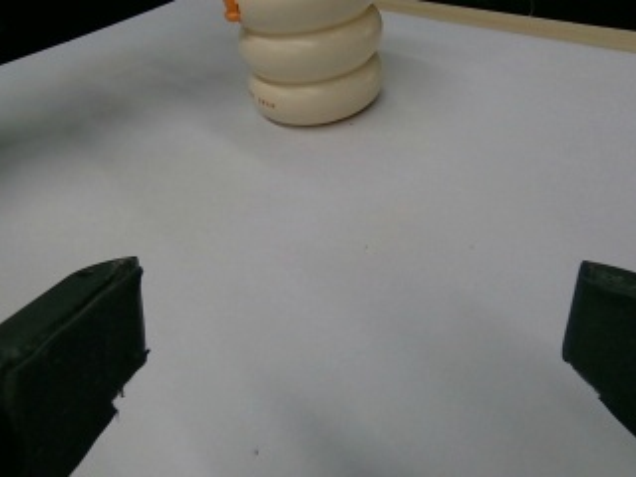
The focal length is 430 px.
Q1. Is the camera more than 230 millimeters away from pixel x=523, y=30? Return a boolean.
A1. True

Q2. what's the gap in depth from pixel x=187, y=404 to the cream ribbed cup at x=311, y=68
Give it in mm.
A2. 103 millimeters

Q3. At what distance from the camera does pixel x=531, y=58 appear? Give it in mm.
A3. 343 millimeters

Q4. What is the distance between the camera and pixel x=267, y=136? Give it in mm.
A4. 315 millimeters

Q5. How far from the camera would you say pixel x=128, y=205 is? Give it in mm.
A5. 278 millimeters

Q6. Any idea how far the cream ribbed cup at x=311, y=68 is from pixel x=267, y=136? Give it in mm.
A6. 60 millimeters

